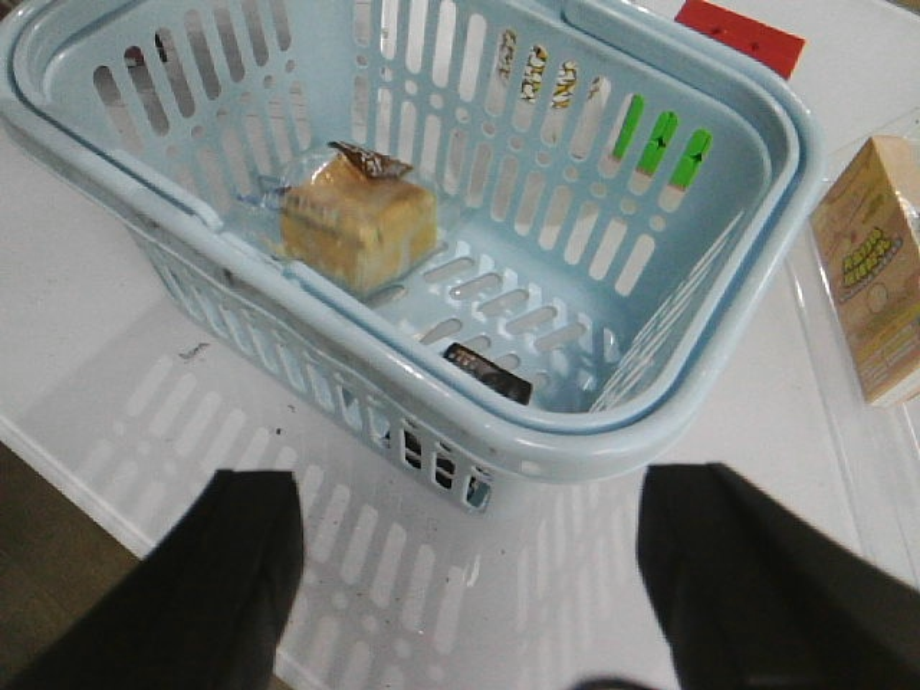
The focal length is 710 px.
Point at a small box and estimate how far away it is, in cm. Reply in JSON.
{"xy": [864, 223], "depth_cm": 46.3}
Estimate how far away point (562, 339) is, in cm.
45.0
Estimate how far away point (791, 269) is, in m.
0.51
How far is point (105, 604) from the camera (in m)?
0.08
